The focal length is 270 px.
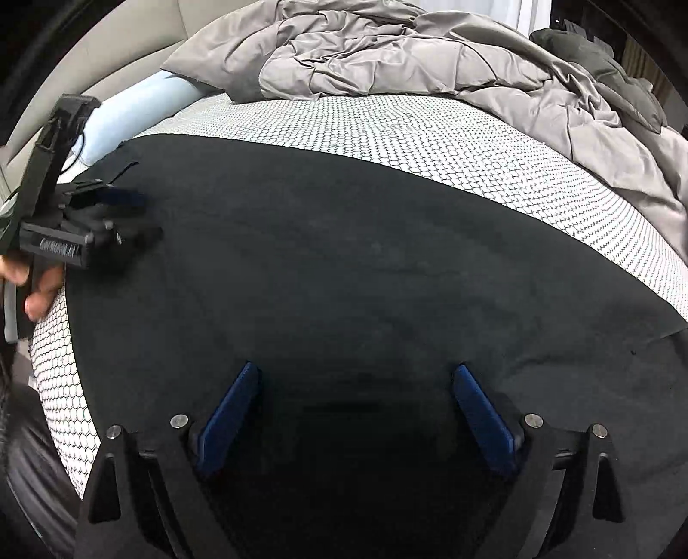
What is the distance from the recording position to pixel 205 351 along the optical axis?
0.335 ft

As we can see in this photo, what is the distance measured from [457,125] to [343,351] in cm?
34.8

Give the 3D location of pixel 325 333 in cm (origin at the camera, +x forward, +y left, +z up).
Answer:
(10.9, 1.3, -1.5)

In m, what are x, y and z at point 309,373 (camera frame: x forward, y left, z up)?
(0.100, 0.018, -0.030)

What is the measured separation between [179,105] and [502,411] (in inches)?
32.13

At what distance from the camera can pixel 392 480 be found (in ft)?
0.25

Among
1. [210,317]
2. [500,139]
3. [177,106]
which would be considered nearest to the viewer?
[210,317]

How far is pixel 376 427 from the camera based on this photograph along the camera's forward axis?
89mm

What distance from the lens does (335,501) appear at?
0.228ft

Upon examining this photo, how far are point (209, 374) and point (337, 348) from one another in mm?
57

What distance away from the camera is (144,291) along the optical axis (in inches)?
4.95

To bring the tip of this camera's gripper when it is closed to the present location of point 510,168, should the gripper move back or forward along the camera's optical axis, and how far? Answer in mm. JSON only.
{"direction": "forward", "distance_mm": 97}

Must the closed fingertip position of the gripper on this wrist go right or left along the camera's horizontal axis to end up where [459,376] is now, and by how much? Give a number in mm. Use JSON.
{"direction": "right", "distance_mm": 39}

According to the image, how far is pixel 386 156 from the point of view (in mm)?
228

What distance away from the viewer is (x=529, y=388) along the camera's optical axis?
9.2 cm

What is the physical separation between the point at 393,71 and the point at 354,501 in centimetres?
53.1

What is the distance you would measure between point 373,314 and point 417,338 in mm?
22

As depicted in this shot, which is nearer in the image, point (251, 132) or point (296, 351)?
point (296, 351)

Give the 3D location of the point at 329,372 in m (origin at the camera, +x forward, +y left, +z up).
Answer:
(0.100, 0.010, -0.030)

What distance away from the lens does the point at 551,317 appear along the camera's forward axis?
4.27 inches

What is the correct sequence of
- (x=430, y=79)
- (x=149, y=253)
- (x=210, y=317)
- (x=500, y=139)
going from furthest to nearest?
(x=430, y=79) > (x=500, y=139) > (x=149, y=253) > (x=210, y=317)

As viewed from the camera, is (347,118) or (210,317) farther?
(347,118)

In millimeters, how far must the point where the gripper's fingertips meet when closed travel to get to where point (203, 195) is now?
175

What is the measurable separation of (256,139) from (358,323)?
281mm

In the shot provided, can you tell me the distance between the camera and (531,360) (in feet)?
0.32

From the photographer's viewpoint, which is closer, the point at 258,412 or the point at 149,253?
the point at 258,412

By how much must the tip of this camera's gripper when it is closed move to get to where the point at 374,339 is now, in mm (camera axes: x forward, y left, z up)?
(-22, -7, 19)
